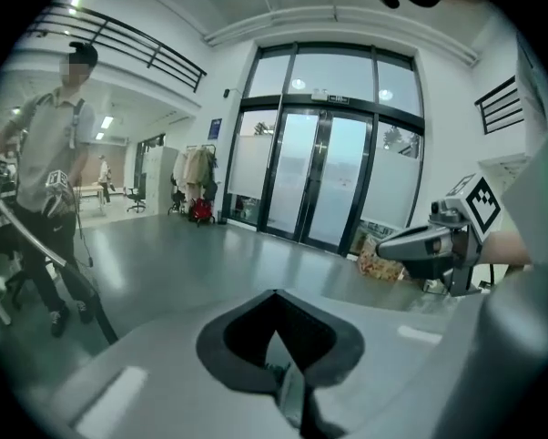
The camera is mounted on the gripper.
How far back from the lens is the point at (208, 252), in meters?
Somewhere near 1.59 m.

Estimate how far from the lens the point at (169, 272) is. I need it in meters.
It's 1.08 m away.

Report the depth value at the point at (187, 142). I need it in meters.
Maybe 2.64 m.

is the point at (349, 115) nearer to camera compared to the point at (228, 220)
Yes

